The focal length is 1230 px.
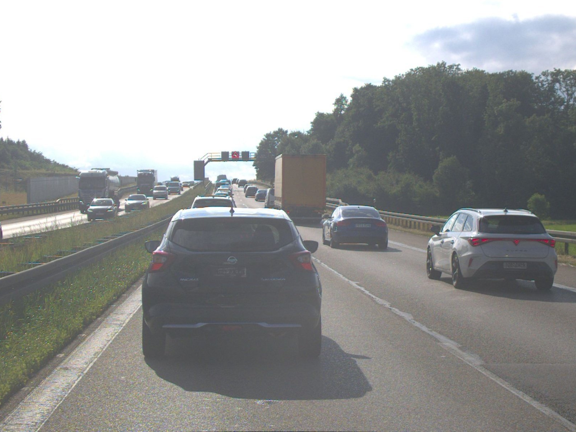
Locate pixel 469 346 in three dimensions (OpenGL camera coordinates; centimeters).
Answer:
(193, -139, -1318)

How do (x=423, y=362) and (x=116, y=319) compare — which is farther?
(x=116, y=319)

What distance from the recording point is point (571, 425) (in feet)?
28.0

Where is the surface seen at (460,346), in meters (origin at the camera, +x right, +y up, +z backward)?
(1.86, -1.40, -13.32)

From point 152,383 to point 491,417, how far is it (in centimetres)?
298

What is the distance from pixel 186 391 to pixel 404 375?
2159mm

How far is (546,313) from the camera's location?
17554mm

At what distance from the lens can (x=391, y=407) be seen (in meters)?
9.28

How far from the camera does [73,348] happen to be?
12983 millimetres

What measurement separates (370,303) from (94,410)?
1005cm

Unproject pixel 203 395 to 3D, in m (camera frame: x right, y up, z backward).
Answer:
(-0.68, -1.42, -9.87)

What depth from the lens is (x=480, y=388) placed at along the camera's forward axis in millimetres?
10281

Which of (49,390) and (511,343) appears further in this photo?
(511,343)

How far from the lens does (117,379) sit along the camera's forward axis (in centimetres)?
1061

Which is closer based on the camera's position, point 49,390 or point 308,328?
point 49,390

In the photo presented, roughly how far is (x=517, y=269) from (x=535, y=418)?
12.6 meters

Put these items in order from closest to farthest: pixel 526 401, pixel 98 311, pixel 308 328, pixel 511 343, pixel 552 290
pixel 526 401
pixel 308 328
pixel 511 343
pixel 98 311
pixel 552 290

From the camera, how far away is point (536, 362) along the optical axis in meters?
12.1

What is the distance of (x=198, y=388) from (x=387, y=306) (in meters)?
8.23

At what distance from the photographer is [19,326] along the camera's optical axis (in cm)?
1239

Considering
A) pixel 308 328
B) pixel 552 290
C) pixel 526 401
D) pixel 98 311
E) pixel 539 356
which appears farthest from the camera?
pixel 552 290

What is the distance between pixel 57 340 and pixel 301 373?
8.96 feet

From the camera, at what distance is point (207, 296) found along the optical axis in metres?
11.6
